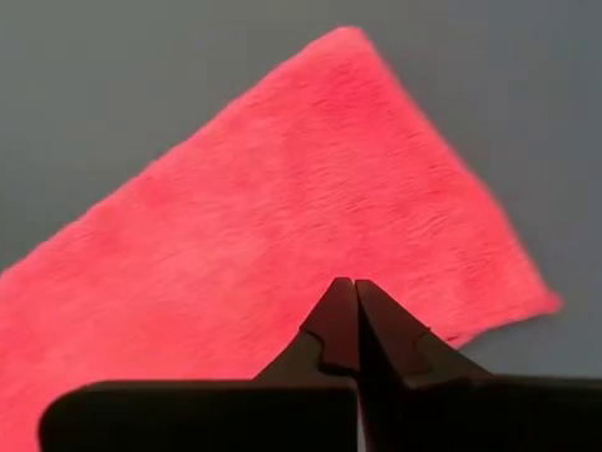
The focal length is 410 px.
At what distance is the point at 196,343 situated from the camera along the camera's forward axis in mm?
185

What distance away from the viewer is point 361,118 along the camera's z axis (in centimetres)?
18.5

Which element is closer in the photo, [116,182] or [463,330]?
[463,330]

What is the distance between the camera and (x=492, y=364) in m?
0.148

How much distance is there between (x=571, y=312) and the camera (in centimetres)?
14.6

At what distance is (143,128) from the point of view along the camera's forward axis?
0.226 metres

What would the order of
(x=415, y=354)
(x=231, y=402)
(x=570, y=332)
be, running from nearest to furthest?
(x=231, y=402)
(x=415, y=354)
(x=570, y=332)

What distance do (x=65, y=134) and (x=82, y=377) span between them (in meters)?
0.138

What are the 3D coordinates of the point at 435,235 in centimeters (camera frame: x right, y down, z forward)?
(5.5, 0.4, 16.5)

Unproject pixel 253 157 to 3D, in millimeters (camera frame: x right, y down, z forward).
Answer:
(-22, -32, 194)

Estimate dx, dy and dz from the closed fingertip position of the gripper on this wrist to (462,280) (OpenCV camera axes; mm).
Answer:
(50, 2, 49)

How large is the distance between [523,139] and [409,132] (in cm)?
4.6

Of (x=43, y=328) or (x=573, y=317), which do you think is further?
(x=43, y=328)

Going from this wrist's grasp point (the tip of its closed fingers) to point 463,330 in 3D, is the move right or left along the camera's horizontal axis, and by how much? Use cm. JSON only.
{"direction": "right", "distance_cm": 4.9}

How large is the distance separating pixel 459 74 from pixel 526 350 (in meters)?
0.120

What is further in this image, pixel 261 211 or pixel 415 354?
pixel 261 211

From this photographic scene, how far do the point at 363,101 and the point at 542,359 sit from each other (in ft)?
0.418

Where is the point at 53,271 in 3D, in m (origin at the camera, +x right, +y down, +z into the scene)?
(-0.128, 0.024, 0.212)

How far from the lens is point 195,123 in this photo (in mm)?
217

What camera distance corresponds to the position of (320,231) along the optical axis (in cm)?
17.7

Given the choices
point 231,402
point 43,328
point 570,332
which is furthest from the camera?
point 43,328

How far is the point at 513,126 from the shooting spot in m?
0.170

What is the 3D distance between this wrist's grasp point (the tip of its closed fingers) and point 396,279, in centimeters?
6.1

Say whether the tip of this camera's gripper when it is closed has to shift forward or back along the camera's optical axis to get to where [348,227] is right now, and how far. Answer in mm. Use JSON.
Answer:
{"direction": "forward", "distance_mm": 66}

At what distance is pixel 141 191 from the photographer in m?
0.206

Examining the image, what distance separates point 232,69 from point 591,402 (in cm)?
22.0

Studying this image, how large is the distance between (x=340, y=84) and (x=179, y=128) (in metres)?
0.089
